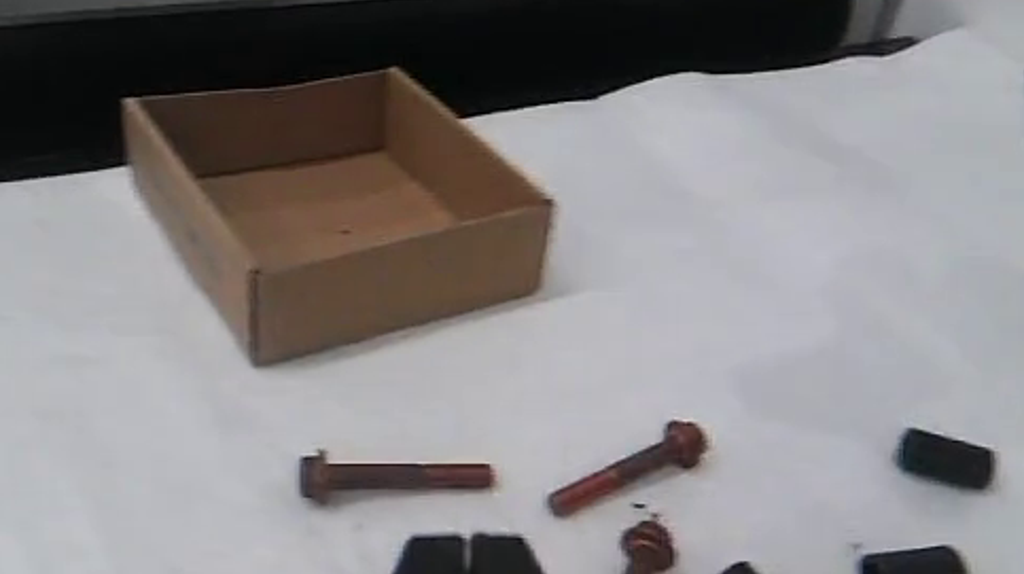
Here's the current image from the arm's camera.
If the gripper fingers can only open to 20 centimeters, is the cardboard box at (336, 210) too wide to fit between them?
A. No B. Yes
A. No
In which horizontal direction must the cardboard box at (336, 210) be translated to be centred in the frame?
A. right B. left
A. right
